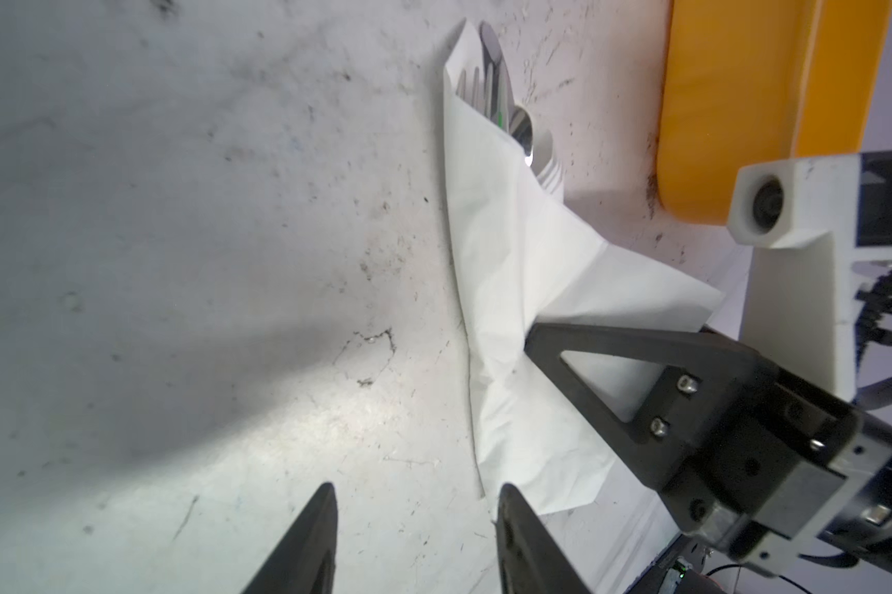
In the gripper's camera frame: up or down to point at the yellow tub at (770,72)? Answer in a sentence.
To line up on the yellow tub, the camera view shows the gripper should go up.
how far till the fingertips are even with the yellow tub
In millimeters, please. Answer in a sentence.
Measured along the approach axis, the fingertips are short of the yellow tub by 129 millimeters.
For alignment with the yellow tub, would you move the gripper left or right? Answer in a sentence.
With the gripper as reference, the yellow tub sits to the right.
